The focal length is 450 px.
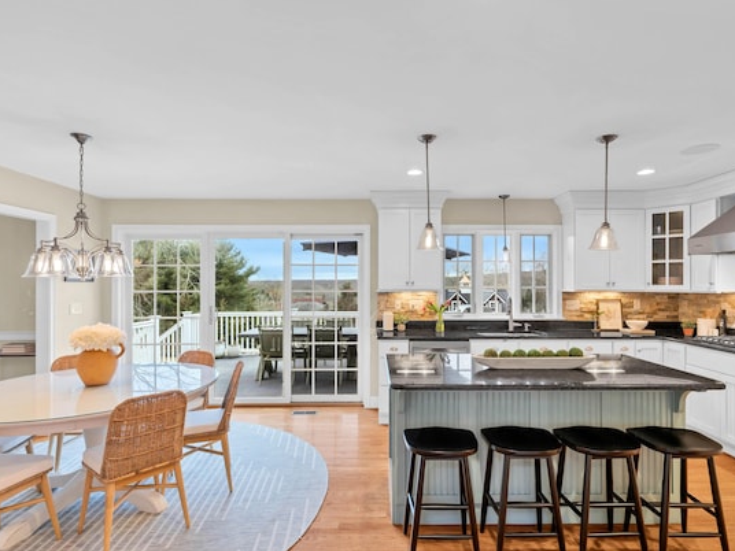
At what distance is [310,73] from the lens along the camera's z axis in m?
2.16

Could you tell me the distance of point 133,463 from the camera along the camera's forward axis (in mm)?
2381

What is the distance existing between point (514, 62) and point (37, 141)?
3.12m

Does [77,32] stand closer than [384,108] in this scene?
Yes

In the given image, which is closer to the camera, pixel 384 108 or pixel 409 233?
pixel 384 108

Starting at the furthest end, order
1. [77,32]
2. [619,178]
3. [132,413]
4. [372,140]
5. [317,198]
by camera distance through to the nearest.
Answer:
[317,198] → [619,178] → [372,140] → [132,413] → [77,32]

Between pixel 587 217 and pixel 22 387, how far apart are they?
5.10m

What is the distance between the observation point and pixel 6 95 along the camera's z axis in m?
2.40

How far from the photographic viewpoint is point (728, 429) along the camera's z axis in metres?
3.52

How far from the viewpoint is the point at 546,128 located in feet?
9.38

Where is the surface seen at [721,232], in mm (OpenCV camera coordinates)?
(3053, -371, 3799)

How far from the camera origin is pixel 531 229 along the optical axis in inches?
203

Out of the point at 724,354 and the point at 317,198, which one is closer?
the point at 724,354

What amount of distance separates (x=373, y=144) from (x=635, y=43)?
1.72m

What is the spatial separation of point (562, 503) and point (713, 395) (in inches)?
84.9

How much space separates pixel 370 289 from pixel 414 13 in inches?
144

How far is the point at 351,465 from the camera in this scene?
350cm

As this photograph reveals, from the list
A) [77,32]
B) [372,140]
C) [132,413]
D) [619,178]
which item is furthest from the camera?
[619,178]

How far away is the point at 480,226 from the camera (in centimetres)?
517

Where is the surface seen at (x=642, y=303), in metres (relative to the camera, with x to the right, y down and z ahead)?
(3.09, 0.32, 4.98)

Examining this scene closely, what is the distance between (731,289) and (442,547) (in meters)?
3.72

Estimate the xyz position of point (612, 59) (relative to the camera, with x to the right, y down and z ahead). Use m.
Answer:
(1.09, -0.96, 1.99)

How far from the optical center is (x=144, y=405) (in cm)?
235
